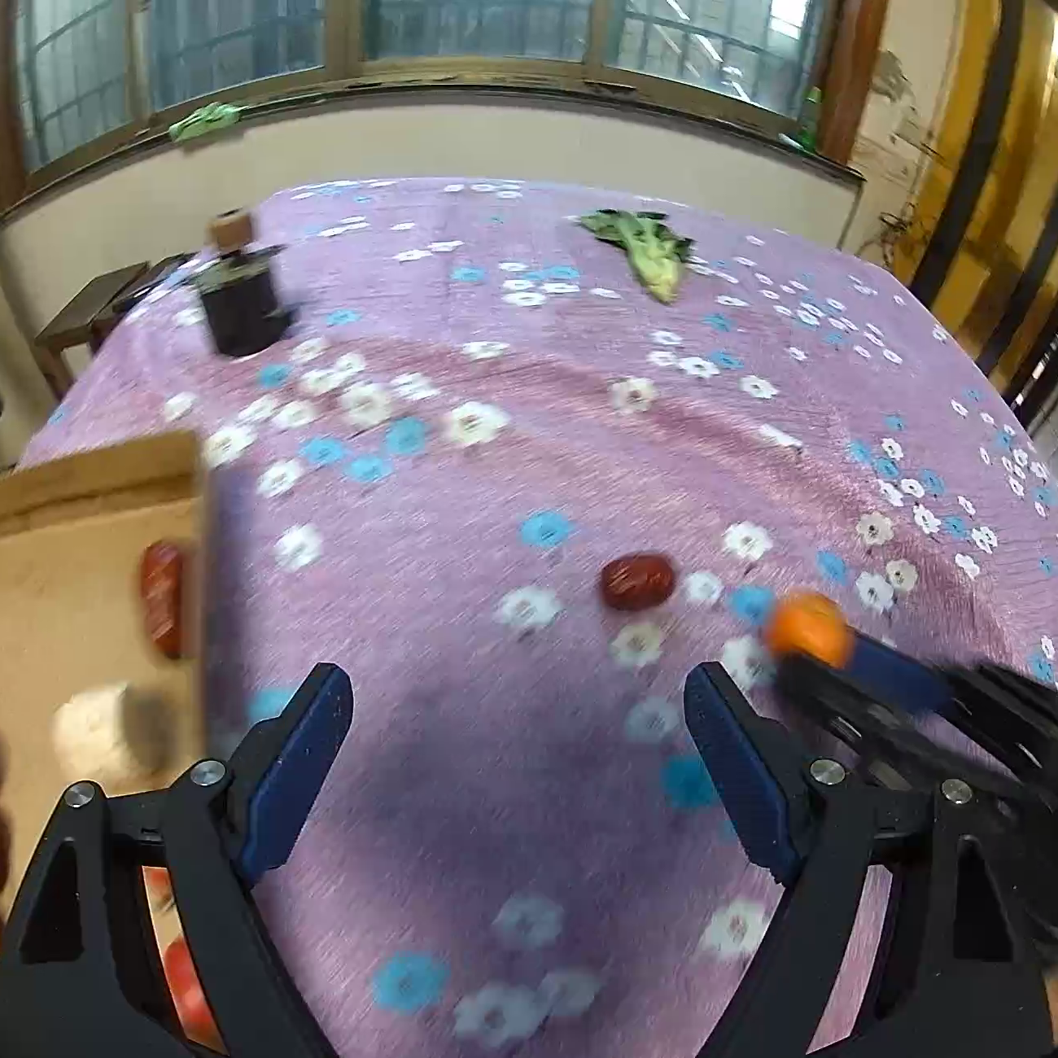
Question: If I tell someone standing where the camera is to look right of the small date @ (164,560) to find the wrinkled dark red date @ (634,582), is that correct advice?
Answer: yes

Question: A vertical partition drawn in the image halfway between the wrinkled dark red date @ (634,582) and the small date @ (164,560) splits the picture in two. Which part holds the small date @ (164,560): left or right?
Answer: left

